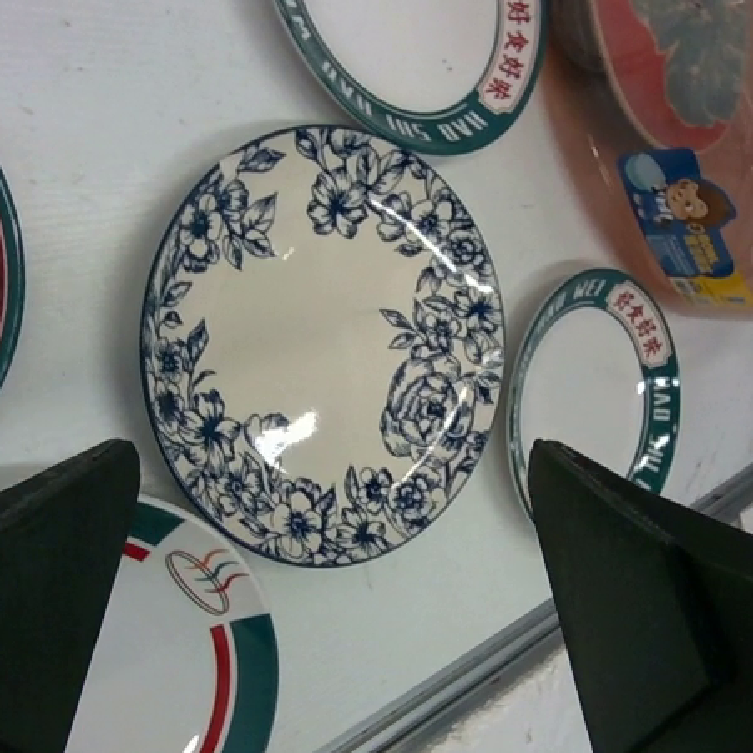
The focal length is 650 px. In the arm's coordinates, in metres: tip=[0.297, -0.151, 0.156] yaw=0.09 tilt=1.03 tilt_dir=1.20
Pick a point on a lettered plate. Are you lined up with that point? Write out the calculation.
Lettered plate: pixel (428, 57)
Spot straight below the gripper: (124, 418)
Error right in the image ≈ 0.165 m
Error up in the image ≈ 0.197 m
Image right, in the arm's axes = (cos(yaw), sin(yaw)) = (cos(0.09), sin(0.09)) = (0.996, 0.090)
Image up, in the arm's axes = (-sin(yaw), cos(yaw)) = (-0.090, 0.996)
Move = error right × image right + error up × image up = 0.165 × (0.996, 0.090) + 0.197 × (-0.090, 0.996) = (0.147, 0.211) m
Goal = tip + move = (0.297, -0.151) + (0.147, 0.211) = (0.444, 0.060) m
Distance to move = √(0.147² + 0.211²) = 0.257 m
Lined up (within 0.02 m)? 0.257 ≥ 0.02, so no
